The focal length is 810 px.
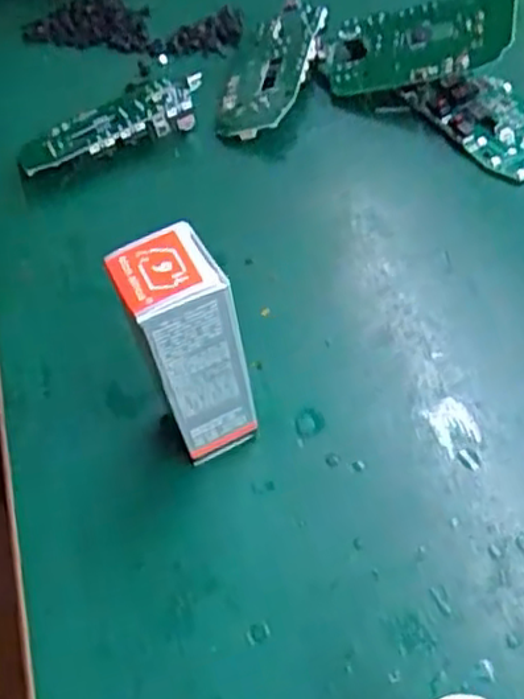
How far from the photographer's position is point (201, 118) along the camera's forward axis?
40.5 cm

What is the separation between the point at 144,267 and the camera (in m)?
0.232

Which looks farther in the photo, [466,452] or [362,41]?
[362,41]

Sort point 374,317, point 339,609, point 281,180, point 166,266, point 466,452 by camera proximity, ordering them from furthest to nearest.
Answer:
point 281,180, point 374,317, point 466,452, point 339,609, point 166,266

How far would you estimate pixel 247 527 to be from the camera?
0.286 meters

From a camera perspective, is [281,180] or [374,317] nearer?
[374,317]

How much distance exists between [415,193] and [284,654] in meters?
0.209

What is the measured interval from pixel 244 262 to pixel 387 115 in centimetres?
10.9

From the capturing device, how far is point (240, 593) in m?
0.273

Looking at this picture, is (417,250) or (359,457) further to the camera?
(417,250)

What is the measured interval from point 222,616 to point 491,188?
21.9cm

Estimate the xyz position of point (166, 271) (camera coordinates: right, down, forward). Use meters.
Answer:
(-0.027, -0.022, 0.231)

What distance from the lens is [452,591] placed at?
0.266m

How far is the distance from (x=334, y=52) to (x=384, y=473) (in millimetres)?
233

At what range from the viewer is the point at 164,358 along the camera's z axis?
0.241m

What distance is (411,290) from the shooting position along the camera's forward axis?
0.338 metres

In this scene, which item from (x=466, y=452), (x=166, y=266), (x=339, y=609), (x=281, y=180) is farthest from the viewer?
(x=281, y=180)

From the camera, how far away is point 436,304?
1.092 feet

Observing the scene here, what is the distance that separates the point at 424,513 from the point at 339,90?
227 millimetres

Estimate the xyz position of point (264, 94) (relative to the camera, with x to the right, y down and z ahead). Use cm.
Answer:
(0.1, -12.9, 40.5)

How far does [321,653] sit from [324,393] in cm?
9.6

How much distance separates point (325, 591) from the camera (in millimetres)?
272

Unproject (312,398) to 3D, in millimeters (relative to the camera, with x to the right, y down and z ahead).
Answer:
(19, 19, 313)
